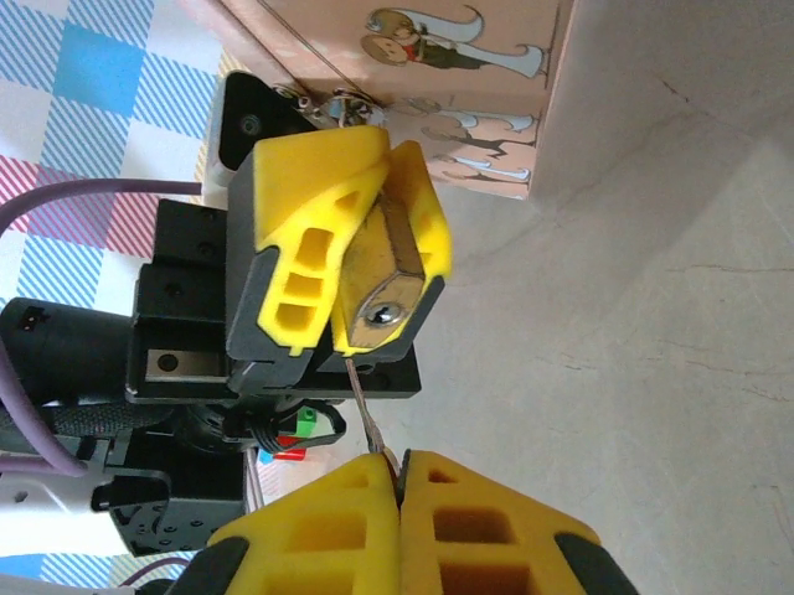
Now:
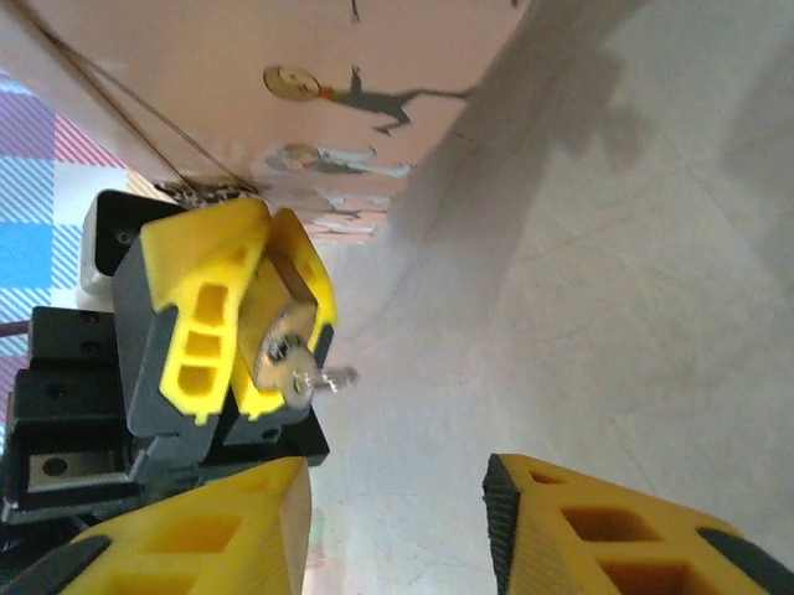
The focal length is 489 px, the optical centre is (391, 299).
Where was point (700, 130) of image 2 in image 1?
out of view
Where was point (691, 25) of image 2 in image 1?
out of view
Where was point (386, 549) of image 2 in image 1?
hidden
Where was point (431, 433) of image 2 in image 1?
[510, 401]
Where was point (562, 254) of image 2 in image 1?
[777, 279]
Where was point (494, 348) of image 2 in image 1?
[629, 348]
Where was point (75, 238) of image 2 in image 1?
[165, 73]
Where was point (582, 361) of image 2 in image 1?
[755, 407]
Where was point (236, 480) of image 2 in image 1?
on the gripper
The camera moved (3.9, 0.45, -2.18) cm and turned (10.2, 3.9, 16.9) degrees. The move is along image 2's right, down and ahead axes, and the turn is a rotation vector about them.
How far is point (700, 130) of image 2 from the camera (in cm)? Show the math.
Match in image 1: out of view, so can't triangulate
Estimated depth: about 12.7 cm
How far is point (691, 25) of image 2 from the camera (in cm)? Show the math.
Match in image 1: out of view, so can't triangulate
Estimated depth: about 12.9 cm
